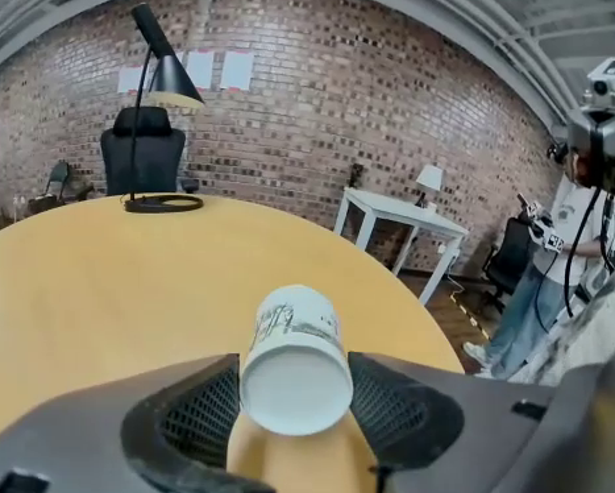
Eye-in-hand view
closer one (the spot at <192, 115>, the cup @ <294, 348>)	cup @ <294, 348>
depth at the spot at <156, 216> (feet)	1.3
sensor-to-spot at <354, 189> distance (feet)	5.2
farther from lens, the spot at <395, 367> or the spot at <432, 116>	spot at <432, 116>
